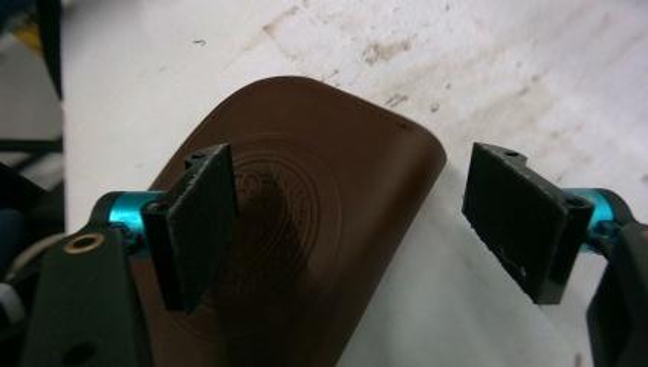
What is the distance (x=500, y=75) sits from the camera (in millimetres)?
126

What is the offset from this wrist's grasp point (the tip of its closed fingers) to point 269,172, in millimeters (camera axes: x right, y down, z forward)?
(-28, -13, 6)

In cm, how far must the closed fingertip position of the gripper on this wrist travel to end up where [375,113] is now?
3.5

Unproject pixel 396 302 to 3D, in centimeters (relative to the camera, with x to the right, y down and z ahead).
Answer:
(2.3, 3.6, 10.2)

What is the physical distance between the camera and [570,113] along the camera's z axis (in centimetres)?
11.0

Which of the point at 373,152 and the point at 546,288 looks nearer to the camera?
the point at 546,288

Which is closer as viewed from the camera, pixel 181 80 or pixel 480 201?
pixel 480 201

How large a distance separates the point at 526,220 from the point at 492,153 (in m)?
0.020

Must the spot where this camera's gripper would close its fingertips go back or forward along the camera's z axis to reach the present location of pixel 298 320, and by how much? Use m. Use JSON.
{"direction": "back", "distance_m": 0.021}

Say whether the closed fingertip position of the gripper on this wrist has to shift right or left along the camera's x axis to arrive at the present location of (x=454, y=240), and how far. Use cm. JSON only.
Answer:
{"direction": "right", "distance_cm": 3.2}

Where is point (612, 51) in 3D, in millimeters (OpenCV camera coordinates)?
(102, -47, 116)

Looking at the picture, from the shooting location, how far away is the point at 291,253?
100 millimetres

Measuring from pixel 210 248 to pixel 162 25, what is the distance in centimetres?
21.9

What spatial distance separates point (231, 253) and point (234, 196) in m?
0.018

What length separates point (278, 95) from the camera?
145 millimetres

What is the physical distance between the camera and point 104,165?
18.5cm

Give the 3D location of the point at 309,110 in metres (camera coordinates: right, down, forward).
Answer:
(-0.005, -0.029, 0.130)

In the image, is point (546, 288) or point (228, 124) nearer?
point (546, 288)

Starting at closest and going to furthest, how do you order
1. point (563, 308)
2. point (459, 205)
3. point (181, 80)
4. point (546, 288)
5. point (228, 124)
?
point (546, 288)
point (563, 308)
point (459, 205)
point (228, 124)
point (181, 80)

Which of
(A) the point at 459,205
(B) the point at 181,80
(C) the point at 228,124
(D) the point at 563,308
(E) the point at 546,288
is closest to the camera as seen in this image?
(E) the point at 546,288

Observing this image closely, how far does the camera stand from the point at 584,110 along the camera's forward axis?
0.109 meters

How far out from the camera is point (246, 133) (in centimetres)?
13.8

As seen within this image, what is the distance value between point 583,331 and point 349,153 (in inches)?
3.13

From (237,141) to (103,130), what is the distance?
12.0cm

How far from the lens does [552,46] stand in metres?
0.125

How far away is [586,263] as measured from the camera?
0.090 meters
